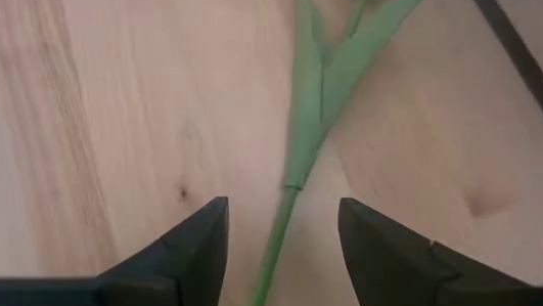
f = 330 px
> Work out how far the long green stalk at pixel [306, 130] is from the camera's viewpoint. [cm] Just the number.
13.6
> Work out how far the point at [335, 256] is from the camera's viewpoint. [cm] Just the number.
12.7
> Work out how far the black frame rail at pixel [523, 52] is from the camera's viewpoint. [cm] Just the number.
17.1
